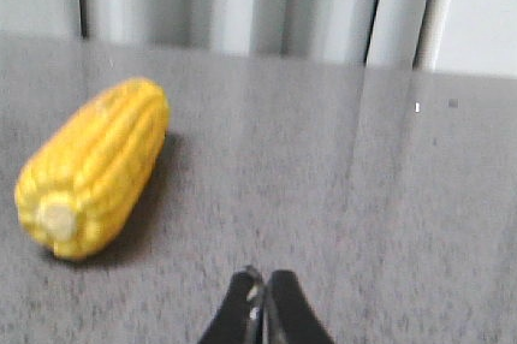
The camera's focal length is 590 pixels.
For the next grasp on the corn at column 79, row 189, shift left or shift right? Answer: left
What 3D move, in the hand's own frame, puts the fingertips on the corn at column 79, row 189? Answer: left by 0.077 m, down by 0.031 m, forward by 0.132 m
